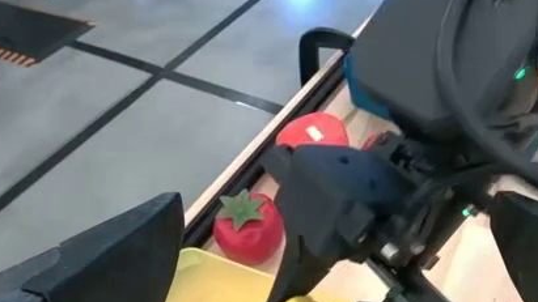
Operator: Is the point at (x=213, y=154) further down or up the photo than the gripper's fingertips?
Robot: The point at (x=213, y=154) is further up in the photo.
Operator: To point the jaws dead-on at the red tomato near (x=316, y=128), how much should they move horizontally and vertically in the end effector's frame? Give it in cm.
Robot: It's 0.7 cm right and 9.1 cm down in the gripper's frame.
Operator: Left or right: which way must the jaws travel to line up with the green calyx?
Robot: Left!
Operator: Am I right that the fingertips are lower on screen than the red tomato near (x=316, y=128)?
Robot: Yes.
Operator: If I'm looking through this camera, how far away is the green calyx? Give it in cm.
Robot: Around 39.2 cm.
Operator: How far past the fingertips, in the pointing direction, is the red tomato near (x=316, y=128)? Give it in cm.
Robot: 34.3 cm in the pointing direction.
